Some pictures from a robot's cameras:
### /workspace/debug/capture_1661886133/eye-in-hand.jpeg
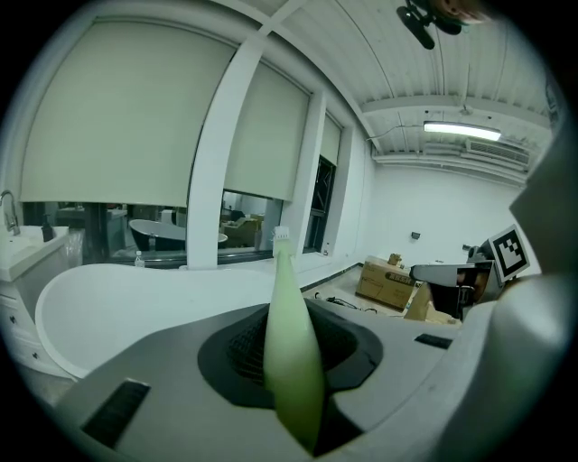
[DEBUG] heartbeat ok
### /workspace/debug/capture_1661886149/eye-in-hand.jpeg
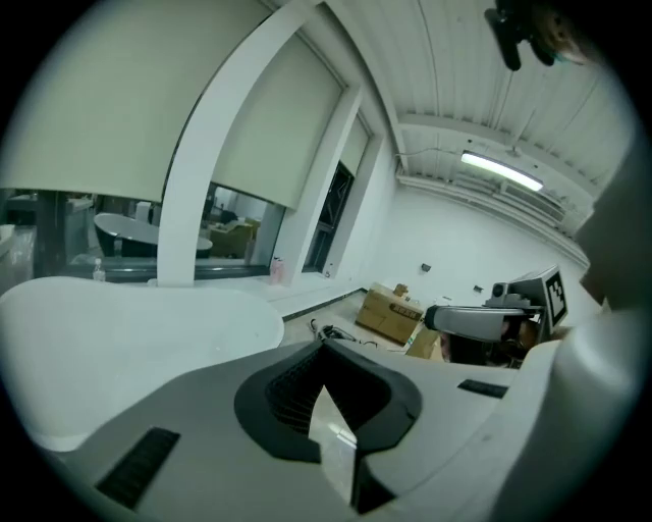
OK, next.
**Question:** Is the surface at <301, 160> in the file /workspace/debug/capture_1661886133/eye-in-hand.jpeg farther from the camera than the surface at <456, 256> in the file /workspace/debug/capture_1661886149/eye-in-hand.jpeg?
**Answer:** No.

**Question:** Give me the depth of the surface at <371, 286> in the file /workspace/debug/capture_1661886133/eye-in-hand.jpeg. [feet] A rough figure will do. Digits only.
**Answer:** 5

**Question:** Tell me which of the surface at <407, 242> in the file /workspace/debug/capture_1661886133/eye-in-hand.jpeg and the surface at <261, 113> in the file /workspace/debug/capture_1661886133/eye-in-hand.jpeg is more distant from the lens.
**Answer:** surface at <407, 242> in the file /workspace/debug/capture_1661886133/eye-in-hand.jpeg

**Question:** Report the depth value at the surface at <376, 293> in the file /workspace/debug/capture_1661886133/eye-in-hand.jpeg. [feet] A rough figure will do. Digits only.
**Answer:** 5

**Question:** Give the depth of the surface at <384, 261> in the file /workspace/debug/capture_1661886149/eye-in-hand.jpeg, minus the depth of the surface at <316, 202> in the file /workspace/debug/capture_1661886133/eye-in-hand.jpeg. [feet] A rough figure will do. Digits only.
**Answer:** 4

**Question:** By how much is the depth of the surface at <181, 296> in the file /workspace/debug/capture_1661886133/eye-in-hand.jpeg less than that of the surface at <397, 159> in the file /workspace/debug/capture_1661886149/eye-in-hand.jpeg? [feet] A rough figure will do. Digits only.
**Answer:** 6

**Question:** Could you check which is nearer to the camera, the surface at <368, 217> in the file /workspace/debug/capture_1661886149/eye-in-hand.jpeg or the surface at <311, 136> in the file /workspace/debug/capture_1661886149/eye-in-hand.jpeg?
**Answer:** surface at <311, 136> in the file /workspace/debug/capture_1661886149/eye-in-hand.jpeg

